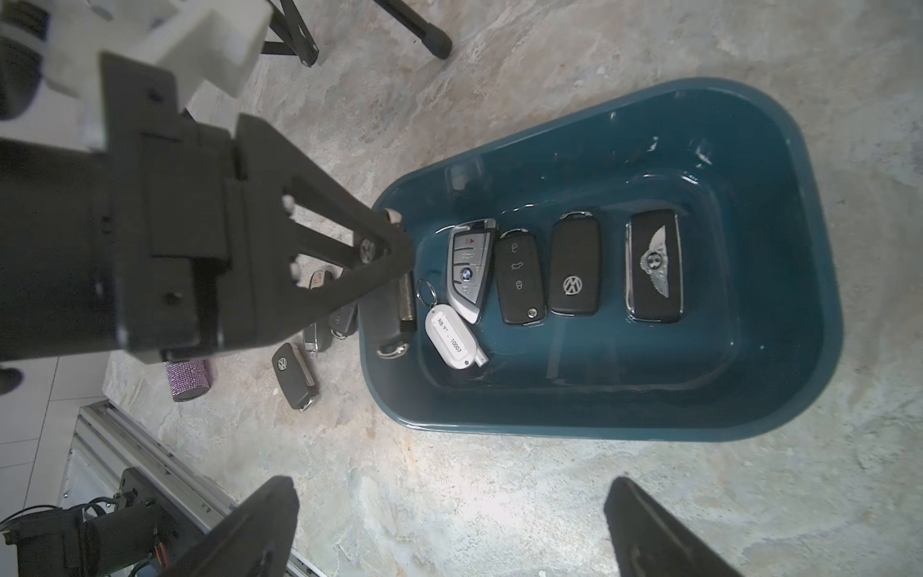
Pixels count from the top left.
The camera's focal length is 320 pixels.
For alignment with the winged-badge fob at (654, 265), the direction of travel is right.
Relative to the gripper, the storage box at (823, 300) is on the right.
Relative to the jaws, the side-to-side position of the silver fob at (469, 269) is 13 mm right.
The forward distance from the fingertips along the tool axis to the white tag is 158 mm.
The storage box lies ahead of the gripper tips, along the gripper axis, by 55 mm.
For the fingertips to be even with the winged-badge fob at (654, 265), the arm must advance 125 mm.
The distance between the lens and the silver fob at (469, 269) is 259 mm.
